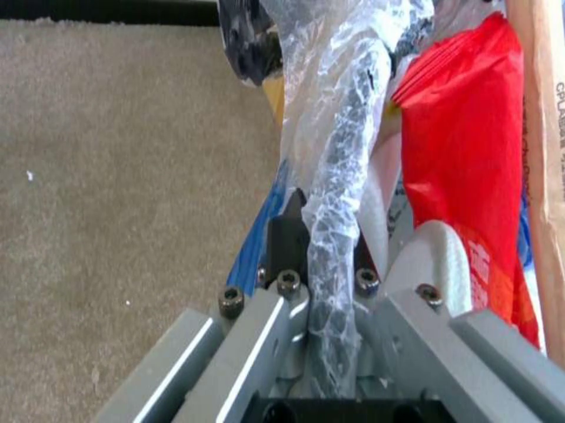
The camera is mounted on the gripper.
Operator: distance from the spot at [172, 57] to the spot at [150, 221] in centimeters? Leave out the unit.
Robot: 36.4
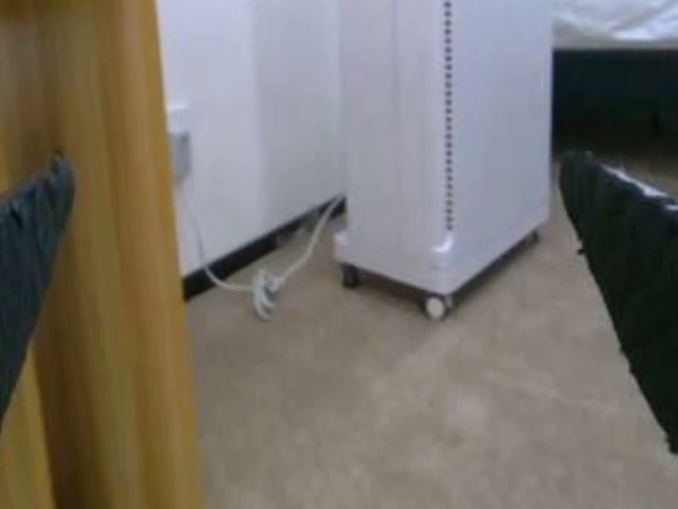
Operator: distance from the spot at [488, 84] to the spot at [140, 3] in centimeters? Leave out the unit.
Robot: 89.9
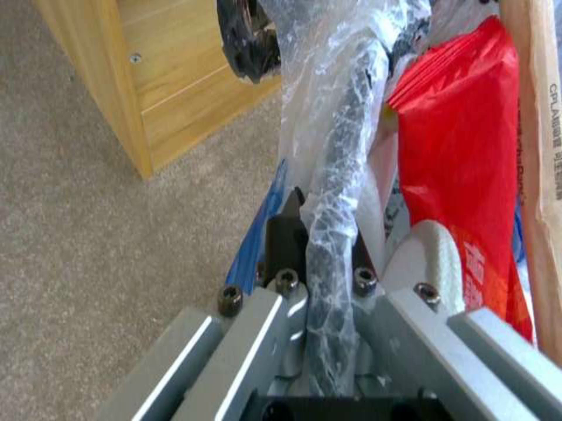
Operator: distance from the spot at [407, 345] to the spot at [421, 51] in centimeters? Leave out the unit.
Robot: 11.4
